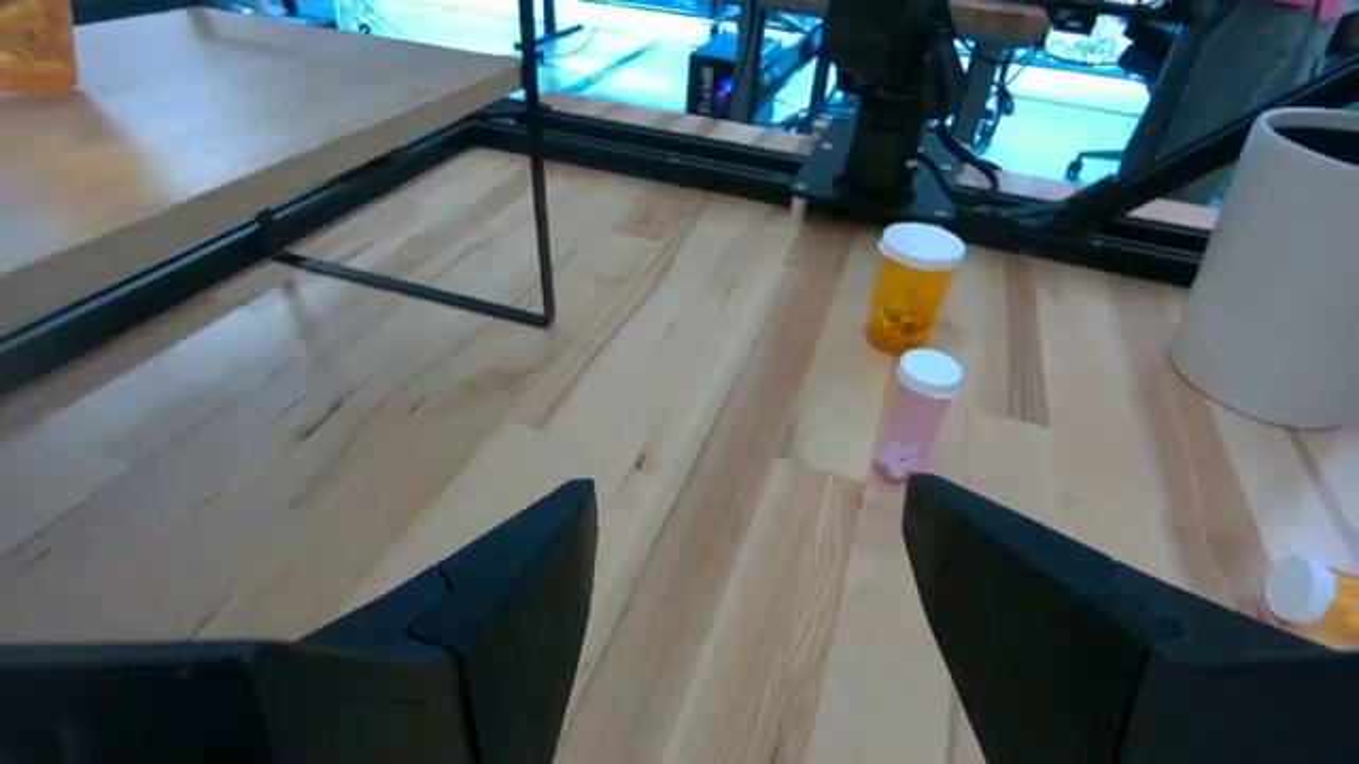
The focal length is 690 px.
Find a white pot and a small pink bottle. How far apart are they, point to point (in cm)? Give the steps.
White pot: at (1266, 336), depth ≈ 36.1 cm
Small pink bottle: at (926, 368), depth ≈ 29.5 cm
Difference across the image ≈ 20.6 cm
Depth difference = 36.1 − 29.5 = 6.6 cm
Straight-line distance = √(difference across the image² + depth difference²) = √(20.6² + 6.6²) = 21.6 cm
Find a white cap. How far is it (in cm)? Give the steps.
Pixel: (918, 245)
Edge pixels: (882, 238), (963, 254)
Size in pixels = √((963 − 882)² + (254 − 238)²) = 83 px
Real size ≈ 4.4 cm
Depth = focal length × real size / size in pixels = 690 × 4.4 / 83 = 36.6 cm
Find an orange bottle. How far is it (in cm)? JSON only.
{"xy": [54, 73], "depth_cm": 23.9}
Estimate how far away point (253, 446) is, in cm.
31.7
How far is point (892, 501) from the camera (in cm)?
31.5
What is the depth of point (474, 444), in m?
0.328
